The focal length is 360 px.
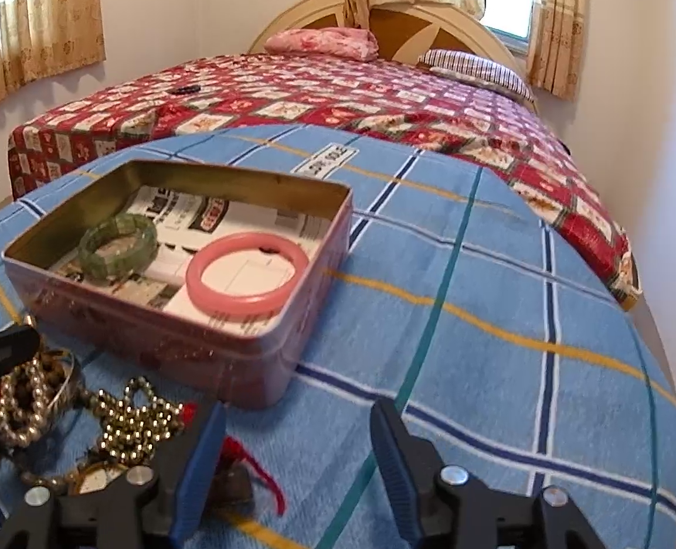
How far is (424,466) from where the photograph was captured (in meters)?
0.078

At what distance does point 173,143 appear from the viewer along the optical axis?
1.290 ft

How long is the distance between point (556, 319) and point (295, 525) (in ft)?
0.669

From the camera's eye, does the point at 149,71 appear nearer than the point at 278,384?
No

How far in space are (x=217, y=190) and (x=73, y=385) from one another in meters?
0.185

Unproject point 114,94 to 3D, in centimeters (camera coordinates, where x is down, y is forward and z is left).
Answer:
(-60.6, 87.7, 68.0)

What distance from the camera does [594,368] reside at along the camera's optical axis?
176 millimetres

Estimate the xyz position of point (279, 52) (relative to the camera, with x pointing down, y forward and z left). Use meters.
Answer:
(-1.304, 1.785, 0.293)

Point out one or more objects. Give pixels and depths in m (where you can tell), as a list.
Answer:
- red tassel (255, 464): 0.127 m
- open pink tin (165, 338): 0.139 m
- pink bangle (248, 274)
- green bangle (119, 242)
- round table (510, 362): 0.184 m

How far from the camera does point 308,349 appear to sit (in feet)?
0.607

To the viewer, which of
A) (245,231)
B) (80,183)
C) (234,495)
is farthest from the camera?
(80,183)

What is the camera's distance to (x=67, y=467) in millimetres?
110

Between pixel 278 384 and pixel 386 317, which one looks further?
pixel 386 317

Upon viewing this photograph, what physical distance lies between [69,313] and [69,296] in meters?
0.016

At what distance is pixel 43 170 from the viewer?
75.9 centimetres

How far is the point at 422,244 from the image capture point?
271 mm

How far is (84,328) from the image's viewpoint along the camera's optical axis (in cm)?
15.9

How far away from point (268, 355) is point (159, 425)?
0.178 ft
